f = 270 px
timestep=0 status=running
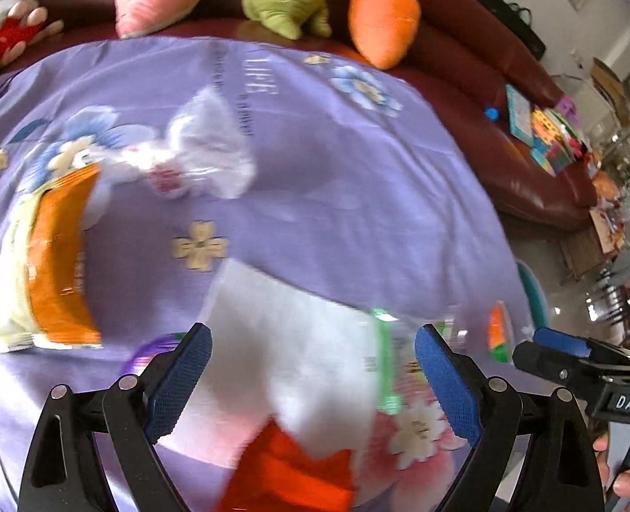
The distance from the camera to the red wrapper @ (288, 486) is 10cm.
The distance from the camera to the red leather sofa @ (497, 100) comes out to 95cm.
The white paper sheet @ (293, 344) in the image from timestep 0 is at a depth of 18cm.
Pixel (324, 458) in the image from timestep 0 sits 14cm from the camera.
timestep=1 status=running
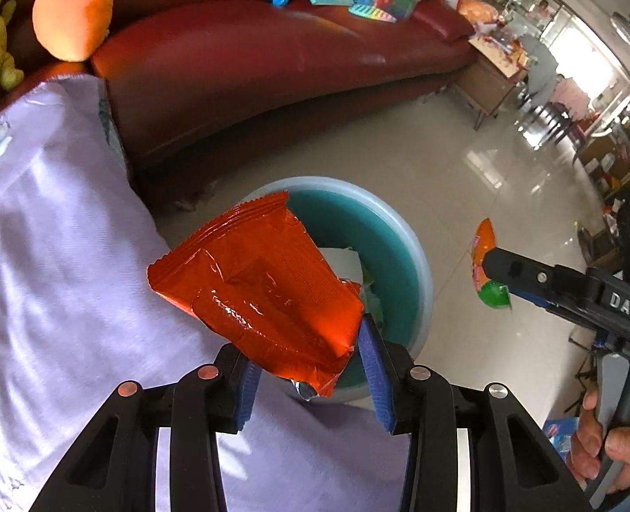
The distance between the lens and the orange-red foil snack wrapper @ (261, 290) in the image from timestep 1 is 10cm.
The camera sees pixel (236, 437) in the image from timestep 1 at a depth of 13cm.
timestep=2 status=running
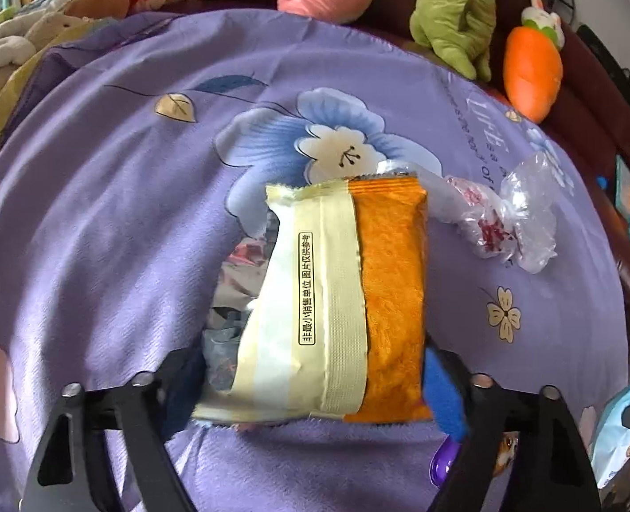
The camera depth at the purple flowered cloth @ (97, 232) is 12cm.
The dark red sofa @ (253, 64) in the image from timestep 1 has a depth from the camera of 42cm.
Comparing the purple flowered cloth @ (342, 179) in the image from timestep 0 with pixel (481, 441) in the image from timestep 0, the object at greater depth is the purple flowered cloth @ (342, 179) in the image from timestep 0.
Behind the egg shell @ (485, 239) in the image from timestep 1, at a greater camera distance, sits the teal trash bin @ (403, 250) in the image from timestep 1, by 16cm.
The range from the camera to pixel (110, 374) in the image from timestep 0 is 12cm.
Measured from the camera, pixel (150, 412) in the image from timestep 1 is 6cm away.
